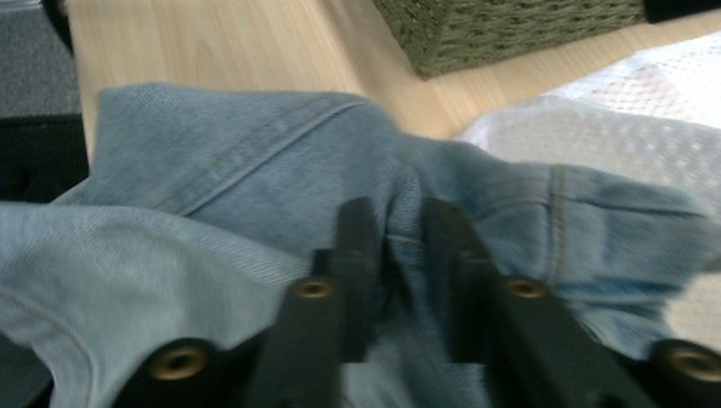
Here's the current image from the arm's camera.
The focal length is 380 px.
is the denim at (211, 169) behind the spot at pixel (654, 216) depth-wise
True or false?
true
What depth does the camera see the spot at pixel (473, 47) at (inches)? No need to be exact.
approximately 9 inches
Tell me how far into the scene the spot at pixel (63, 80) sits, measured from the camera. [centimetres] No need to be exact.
approximately 104 centimetres
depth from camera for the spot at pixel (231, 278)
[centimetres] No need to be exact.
approximately 12 centimetres
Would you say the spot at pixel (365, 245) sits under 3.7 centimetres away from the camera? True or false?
false
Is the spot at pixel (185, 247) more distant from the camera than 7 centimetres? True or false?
true
